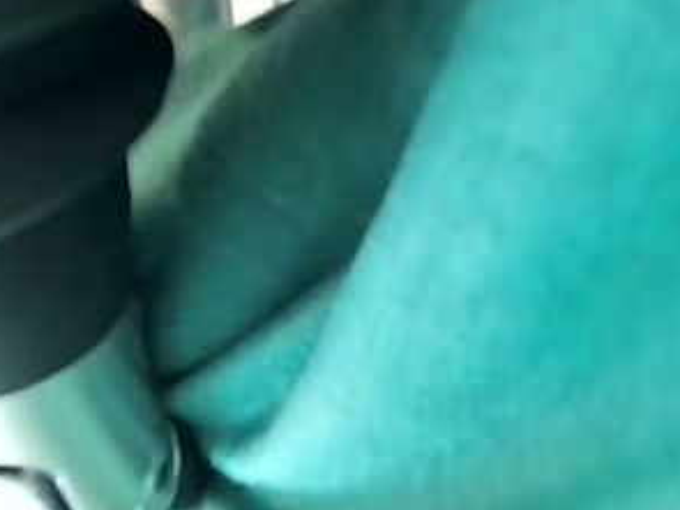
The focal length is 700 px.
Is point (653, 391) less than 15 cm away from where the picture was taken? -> yes
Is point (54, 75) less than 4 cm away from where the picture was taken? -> no
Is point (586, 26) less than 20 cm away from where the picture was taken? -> yes
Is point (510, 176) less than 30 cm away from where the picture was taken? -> yes
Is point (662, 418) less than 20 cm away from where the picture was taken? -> yes
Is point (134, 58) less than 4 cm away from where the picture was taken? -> no
